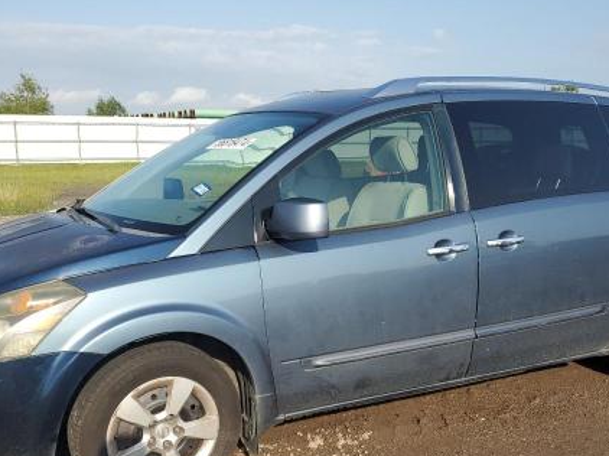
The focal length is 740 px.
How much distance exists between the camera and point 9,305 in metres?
3.03

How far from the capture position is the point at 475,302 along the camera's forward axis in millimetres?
3864

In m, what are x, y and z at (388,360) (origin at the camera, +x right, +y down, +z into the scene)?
(0.43, 0.66, 3.67)

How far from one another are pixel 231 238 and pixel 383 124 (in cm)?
108

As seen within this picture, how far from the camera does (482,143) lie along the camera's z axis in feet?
13.5

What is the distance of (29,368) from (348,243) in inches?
60.6

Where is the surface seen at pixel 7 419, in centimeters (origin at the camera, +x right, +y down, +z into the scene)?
(-120, 78, 297)

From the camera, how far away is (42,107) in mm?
65595

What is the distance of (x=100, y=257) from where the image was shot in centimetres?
322

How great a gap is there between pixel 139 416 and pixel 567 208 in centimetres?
264

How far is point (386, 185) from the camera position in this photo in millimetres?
3826

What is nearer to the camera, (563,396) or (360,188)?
(360,188)

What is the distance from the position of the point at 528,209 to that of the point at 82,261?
7.86ft

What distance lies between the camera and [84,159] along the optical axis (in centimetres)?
3995

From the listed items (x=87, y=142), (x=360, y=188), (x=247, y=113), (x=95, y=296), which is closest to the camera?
(x=95, y=296)

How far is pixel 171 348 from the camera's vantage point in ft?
10.5

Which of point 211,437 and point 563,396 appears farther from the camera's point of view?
point 563,396

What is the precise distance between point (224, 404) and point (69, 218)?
1449 mm

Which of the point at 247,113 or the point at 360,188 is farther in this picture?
the point at 247,113

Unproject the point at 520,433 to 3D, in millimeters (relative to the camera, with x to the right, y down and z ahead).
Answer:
(1196, 1139, 4009)

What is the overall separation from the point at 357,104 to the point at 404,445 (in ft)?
5.98

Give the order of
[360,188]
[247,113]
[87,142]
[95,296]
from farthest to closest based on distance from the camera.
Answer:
[87,142]
[247,113]
[360,188]
[95,296]

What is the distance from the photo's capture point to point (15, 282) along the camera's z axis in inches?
123
